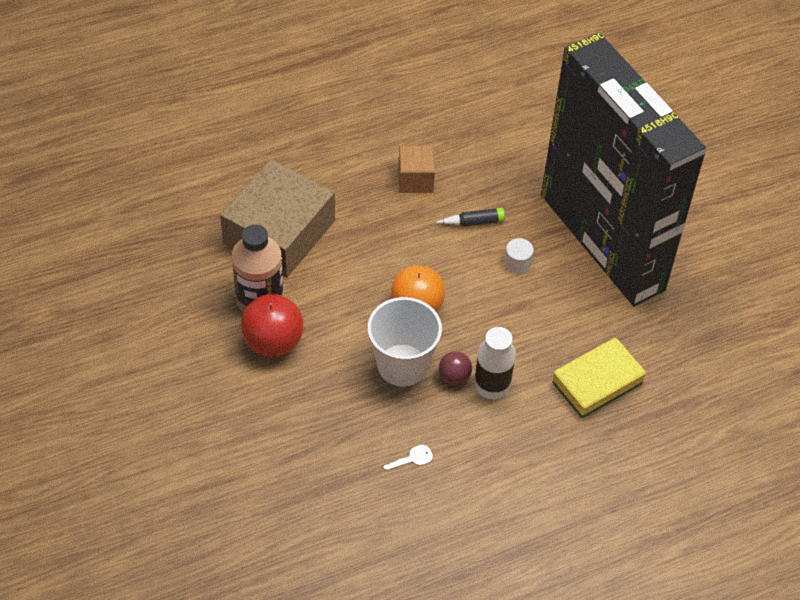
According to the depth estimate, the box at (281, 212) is 194 centimetres from the camera.
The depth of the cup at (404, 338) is 189 centimetres.
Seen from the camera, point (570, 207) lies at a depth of 198 centimetres.
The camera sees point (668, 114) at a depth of 176 centimetres.
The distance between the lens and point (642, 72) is 217 centimetres.
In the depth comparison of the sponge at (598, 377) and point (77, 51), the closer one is the sponge at (598, 377).
